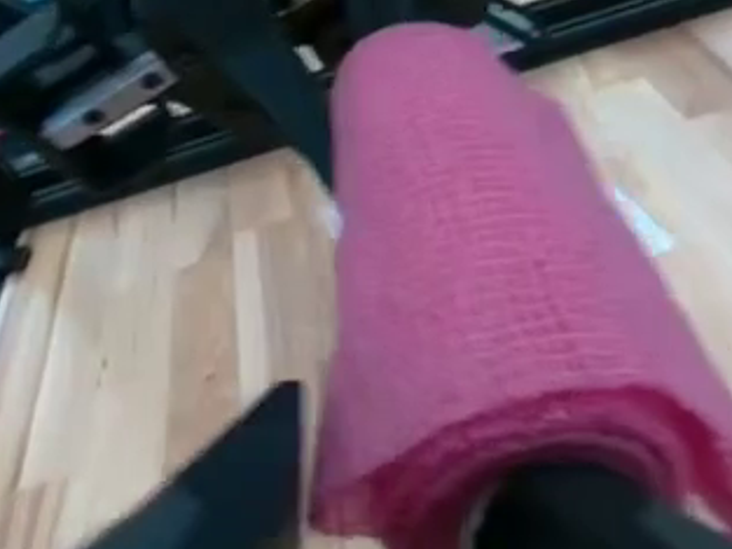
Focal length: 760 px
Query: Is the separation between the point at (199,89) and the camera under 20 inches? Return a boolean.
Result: True
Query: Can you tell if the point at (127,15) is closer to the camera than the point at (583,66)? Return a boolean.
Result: True
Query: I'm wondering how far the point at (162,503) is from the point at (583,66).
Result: Best guess: 22.2 inches.
